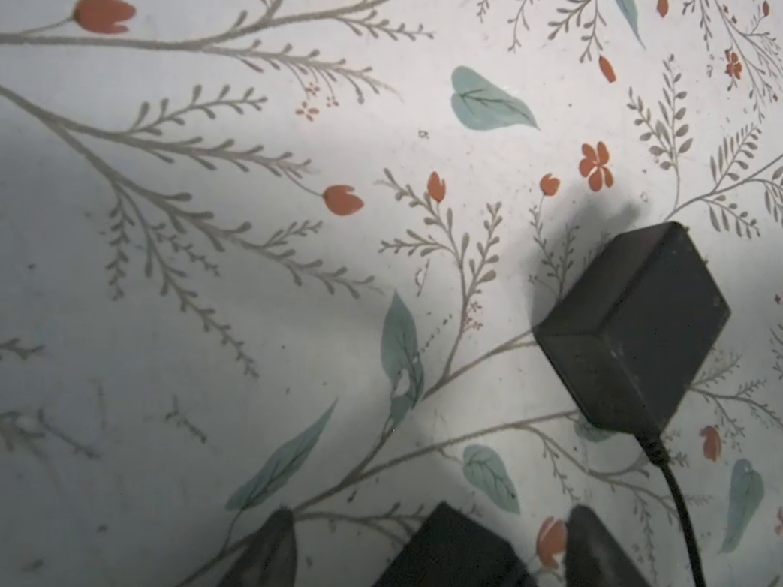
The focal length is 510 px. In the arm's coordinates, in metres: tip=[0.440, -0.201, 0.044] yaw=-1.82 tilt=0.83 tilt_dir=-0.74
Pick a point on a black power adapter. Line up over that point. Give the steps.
Black power adapter: at (633, 324)
Spot straight below the gripper: (370, 509)
Error right in the image ≈ 0.061 m
Error up in the image ≈ 0.040 m
Image right, in the arm's axes = (cos(yaw), sin(yaw)) = (cos(-1.82), sin(-1.82)) = (-0.247, -0.969)
Image up, in the arm's axes = (-sin(yaw), cos(yaw)) = (0.969, -0.247)
Move = error right * image right + error up * image up = 0.061 * (-0.247, -0.969) + 0.040 * (0.969, -0.247) = (0.024, -0.069) m
Goal = tip + move = (0.440, -0.201) + (0.024, -0.069) = (0.464, -0.270) m
Distance to move = sqrt(0.024^2 + (-0.069)^2) = 0.073 m
Lined up already (within 0.02 m)? 0.073 >= 0.02, so no
